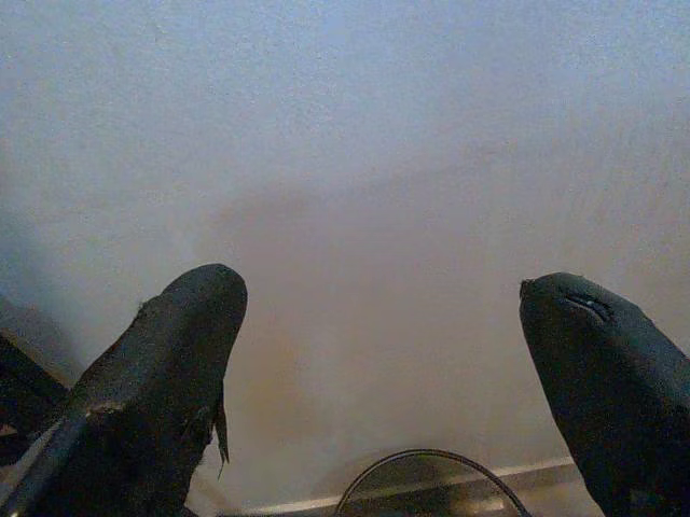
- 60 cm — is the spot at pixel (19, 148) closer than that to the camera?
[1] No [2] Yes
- 2
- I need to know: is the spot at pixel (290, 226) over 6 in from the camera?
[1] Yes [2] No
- 1
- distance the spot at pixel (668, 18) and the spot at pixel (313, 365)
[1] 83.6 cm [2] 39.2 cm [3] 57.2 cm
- 2
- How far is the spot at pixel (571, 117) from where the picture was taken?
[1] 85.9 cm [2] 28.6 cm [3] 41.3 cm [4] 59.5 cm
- 2
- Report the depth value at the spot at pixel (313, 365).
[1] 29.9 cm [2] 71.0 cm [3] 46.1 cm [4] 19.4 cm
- 3
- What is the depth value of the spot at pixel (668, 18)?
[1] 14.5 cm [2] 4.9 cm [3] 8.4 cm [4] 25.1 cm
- 4
